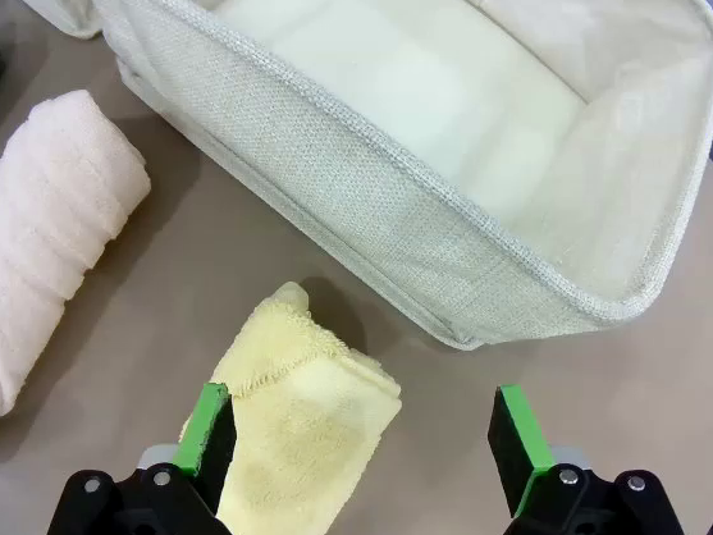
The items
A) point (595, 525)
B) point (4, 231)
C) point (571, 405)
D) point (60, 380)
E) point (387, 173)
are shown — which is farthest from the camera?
point (571, 405)

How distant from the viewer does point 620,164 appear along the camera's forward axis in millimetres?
207

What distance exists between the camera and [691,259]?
11.58 inches

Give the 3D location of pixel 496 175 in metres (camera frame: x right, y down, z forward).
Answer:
(0.085, -0.056, 0.271)

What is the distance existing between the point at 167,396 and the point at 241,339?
8.0cm

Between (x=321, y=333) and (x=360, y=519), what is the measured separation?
13.1cm

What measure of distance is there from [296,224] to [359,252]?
4.1 cm

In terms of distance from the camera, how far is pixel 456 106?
27.2cm

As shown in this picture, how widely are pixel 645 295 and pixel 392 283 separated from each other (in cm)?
13.2

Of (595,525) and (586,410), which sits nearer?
(595,525)

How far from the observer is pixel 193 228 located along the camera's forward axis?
0.789 ft

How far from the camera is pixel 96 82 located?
24.0cm

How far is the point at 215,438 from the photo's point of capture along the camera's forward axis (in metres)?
0.106

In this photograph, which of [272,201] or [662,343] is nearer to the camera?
[272,201]

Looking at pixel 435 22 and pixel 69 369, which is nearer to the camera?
pixel 69 369

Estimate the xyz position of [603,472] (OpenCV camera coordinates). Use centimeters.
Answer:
(16.8, 14.2, 26.3)

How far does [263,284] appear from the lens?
24.3 cm

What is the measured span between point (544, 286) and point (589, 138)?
169 mm

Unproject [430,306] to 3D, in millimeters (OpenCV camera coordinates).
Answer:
(37, 20, 228)

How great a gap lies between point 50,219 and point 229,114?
3.74 inches

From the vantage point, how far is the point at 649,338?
279 millimetres

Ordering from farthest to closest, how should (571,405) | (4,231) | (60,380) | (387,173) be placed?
(571,405) > (60,380) > (4,231) > (387,173)

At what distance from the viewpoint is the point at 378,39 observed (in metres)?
0.270
